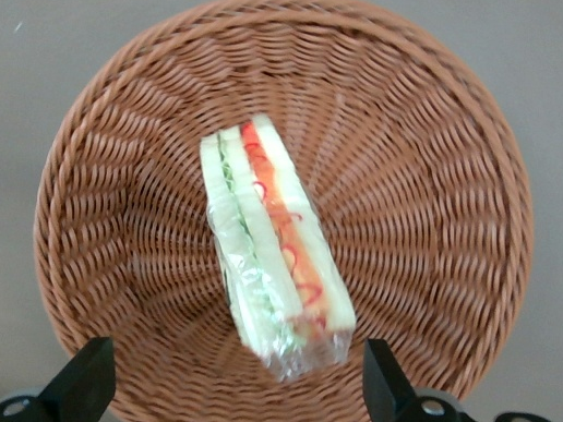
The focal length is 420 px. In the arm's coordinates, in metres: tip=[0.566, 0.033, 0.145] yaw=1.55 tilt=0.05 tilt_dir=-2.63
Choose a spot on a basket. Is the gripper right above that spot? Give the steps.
Basket: at (106, 182)
Going straight down, the gripper lands at: (246, 322)
Gap right in the picture ≈ -0.096 m
Gap up in the picture ≈ 0.056 m
Picture right, in the arm's axes = (cos(yaw), sin(yaw)) = (cos(1.55), sin(1.55)) = (0.021, 1.000)
Picture up, in the arm's axes = (-sin(yaw), cos(yaw)) = (-1.000, 0.021)
Move = gap right × picture right + gap up × picture up = -0.096 × (0.021, 1.000) + 0.056 × (-1.000, 0.021) = (-0.058, -0.095) m
Target = tip + move = (0.566, 0.033) + (-0.058, -0.095) = (0.508, -0.062) m
Length of the move = √((-0.058)² + (-0.095)²) = 0.111 m
Lined up (within 0.02 m)? 0.111 ≥ 0.02, so no
